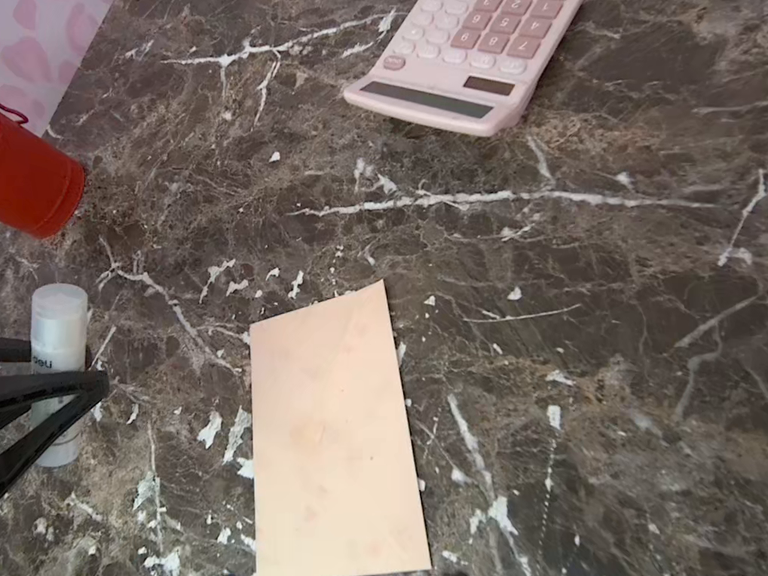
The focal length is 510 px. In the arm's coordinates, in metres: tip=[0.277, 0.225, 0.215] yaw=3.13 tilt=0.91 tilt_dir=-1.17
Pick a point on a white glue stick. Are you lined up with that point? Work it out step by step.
White glue stick: at (59, 301)
Spot straight below the gripper: (510, 491)
Gap right in the image ≈ -0.195 m
Gap up in the image ≈ 0.089 m
Image right, in the arm's axes = (cos(yaw), sin(yaw)) = (cos(3.13), sin(3.13)) = (-1.000, 0.012)
Image up, in the arm's axes = (-sin(yaw), cos(yaw)) = (-0.012, -1.000)
Move = gap right × image right + gap up × image up = -0.195 × (-1.000, 0.012) + 0.089 × (-0.012, -1.000) = (0.194, -0.091) m
Goal = tip + move = (0.277, 0.225) + (0.194, -0.091) = (0.471, 0.134) m
Distance to move = √(0.194² + (-0.091)²) = 0.214 m
Lined up (within 0.02 m)? 0.214 ≥ 0.02, so no
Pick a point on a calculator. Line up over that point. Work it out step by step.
Calculator: at (456, 72)
Spot straight below the gripper: (510, 491)
Gap right in the image ≈ -0.006 m
Gap up in the image ≈ 0.250 m
Image right, in the arm's axes = (cos(yaw), sin(yaw)) = (cos(3.13), sin(3.13)) = (-1.000, 0.012)
Image up, in the arm's axes = (-sin(yaw), cos(yaw)) = (-0.012, -1.000)
Move = gap right × image right + gap up × image up = -0.006 × (-1.000, 0.012) + 0.250 × (-0.012, -1.000) = (0.003, -0.250) m
Goal = tip + move = (0.277, 0.225) + (0.003, -0.250) = (0.280, -0.025) m
Distance to move = √(0.003² + (-0.250)²) = 0.250 m
Already lined up (within 0.02 m)? 0.250 ≥ 0.02, so no
